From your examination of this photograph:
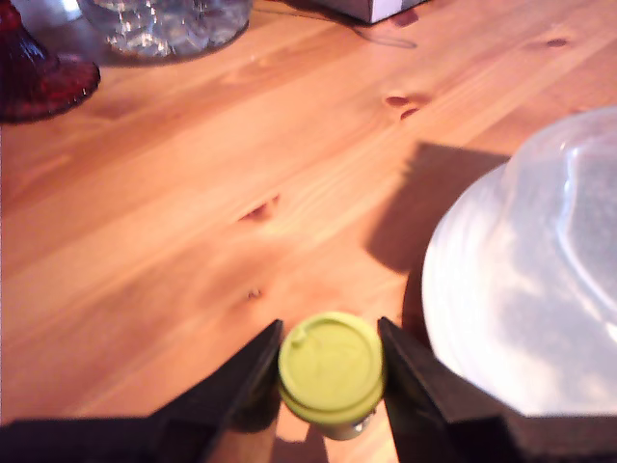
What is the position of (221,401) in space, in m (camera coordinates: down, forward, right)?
(0.031, 0.085, -0.019)

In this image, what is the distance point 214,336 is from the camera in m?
0.206

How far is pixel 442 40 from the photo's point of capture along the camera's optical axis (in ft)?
1.261

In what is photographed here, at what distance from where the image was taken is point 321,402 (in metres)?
0.103

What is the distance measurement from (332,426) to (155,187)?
21.2 cm

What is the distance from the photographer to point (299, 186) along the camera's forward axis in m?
0.271

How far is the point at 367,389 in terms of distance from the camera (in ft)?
0.342

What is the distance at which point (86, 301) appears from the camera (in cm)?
22.0

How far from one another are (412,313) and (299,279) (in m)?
0.059

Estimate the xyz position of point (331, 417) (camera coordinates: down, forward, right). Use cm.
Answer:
(4.1, 10.2, 0.3)

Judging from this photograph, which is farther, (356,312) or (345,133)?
(345,133)

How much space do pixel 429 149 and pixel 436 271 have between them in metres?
0.116

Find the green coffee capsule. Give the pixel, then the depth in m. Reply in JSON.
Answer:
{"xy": [333, 368], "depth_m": 0.109}

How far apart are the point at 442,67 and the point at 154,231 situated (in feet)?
0.852

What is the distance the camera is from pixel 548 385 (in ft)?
0.588

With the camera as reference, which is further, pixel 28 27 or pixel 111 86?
pixel 28 27

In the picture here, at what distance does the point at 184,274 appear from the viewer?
23.0 centimetres

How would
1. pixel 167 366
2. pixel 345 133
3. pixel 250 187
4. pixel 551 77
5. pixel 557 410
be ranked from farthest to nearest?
pixel 551 77 → pixel 345 133 → pixel 250 187 → pixel 167 366 → pixel 557 410
